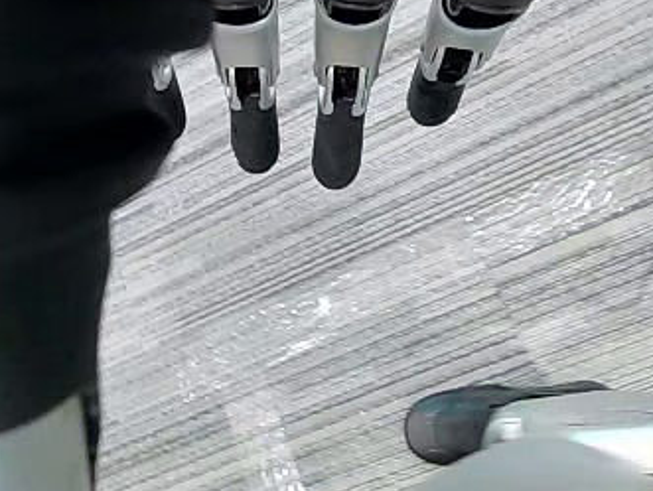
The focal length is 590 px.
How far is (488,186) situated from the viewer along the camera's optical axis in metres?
0.582

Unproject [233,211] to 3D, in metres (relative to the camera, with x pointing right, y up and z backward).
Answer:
(-0.100, 0.037, -0.633)

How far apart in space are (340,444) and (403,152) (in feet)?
0.955

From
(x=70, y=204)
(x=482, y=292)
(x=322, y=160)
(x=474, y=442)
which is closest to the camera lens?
(x=70, y=204)

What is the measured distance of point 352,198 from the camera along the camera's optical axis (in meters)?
0.607

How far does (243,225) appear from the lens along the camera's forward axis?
24.76 inches

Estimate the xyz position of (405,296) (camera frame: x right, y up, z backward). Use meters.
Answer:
(0.075, -0.048, -0.585)

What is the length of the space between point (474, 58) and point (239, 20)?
2.36 inches

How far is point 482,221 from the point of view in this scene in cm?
58.0

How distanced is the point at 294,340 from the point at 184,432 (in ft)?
0.501

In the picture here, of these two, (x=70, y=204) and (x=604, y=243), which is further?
(x=604, y=243)

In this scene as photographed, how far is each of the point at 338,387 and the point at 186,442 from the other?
0.563 feet

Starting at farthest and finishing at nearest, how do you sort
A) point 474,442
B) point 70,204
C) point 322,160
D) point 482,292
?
1. point 482,292
2. point 474,442
3. point 322,160
4. point 70,204

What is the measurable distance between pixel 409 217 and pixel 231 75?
455mm

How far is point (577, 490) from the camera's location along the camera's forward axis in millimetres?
220

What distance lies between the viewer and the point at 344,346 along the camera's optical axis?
0.592m

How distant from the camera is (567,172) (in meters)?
0.569

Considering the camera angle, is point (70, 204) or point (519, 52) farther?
point (519, 52)

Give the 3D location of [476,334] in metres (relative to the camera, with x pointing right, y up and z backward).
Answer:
(0.139, -0.081, -0.570)

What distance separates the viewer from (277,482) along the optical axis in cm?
59.8

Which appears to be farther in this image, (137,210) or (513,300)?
(137,210)

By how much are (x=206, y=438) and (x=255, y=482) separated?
0.066m

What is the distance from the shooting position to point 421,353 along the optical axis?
0.576 m
